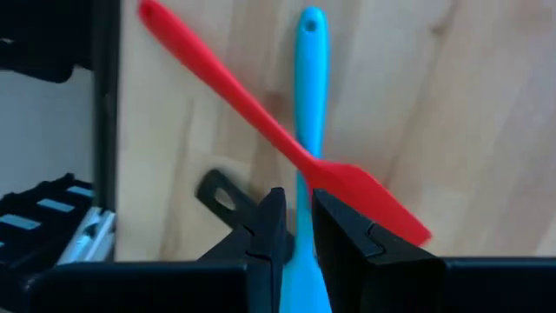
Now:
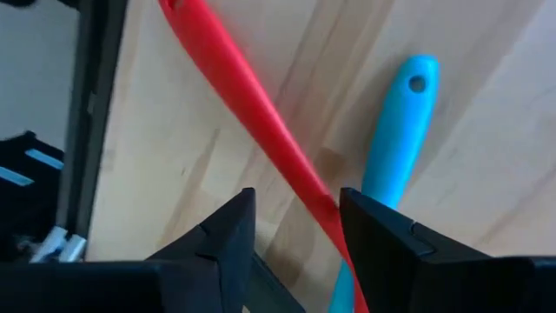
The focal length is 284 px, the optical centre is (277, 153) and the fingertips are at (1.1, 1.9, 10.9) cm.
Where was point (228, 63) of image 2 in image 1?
[194, 50]
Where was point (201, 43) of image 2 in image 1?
[173, 39]
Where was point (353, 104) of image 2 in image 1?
[278, 50]
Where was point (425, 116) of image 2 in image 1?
[324, 49]
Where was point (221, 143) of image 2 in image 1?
[198, 106]
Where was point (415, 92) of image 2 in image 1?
[312, 31]
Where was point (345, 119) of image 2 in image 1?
[275, 65]
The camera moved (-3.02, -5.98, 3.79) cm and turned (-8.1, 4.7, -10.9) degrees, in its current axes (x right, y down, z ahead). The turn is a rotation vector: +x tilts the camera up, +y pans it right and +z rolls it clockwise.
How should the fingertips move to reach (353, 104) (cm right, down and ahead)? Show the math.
Same point in image 1: (278, 50)
Lens distortion: small
With the camera's turn undone = (278, 50) rotated by (8.1, -4.7, 10.9) degrees = (279, 2)
Parallax in y = 2 − 104 = -102 px
Pixels from centre = 2 − 153 = -151 px
Depth = (focal length × move down − pixels from centre × move ahead) / parallax = (284 × (-5.98) − (-151) × 3.79) / (-102) = (-1698.32 − (-572.29)) / (-102) = -1126.03 / (-102) = 11.0 cm
Right of the camera = (x − centre x) × depth / focal length = (353 − 277) × 11.0 / 284 = 2.9 cm
Down from the camera = (y − centre y) × depth / focal length = (104 − 153) × 11.0 / 284 = -1.9 cm
From the fingertips = (right, down, depth) − fingertips = (2.9, -1.9, 11.0) − (1.1, 1.9, 10.9) = (1.8, -3.8, 0.1) cm
Between the fingers? no
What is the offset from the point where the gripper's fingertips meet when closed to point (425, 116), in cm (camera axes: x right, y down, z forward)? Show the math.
Same point in image 1: (324, 49)
Lens distortion: small
With the camera's turn undone = (324, 49) rotated by (8.1, -4.7, 10.9) degrees = (326, 12)
Parallax in y = 12 − 116 = -104 px
Pixels from centre = 12 − 153 = -141 px
Depth = (focal length × move down − pixels from centre × move ahead) / parallax = (284 × (-5.98) − (-141) × 3.79) / (-104) = (-1698.32 − (-534.39)) / (-104) = -1163.93 / (-104) = 11.2 cm
Right of the camera = (x − centre x) × depth / focal length = (425 − 277) × 11.2 / 284 = 5.8 cm
Down from the camera = (y − centre y) × depth / focal length = (116 − 153) × 11.2 / 284 = -1.5 cm
From the fingertips = (right, down, depth) − fingertips = (5.8, -1.5, 11.2) − (1.1, 1.9, 10.9) = (4.7, -3.4, 0.3) cm
Between the fingers? no
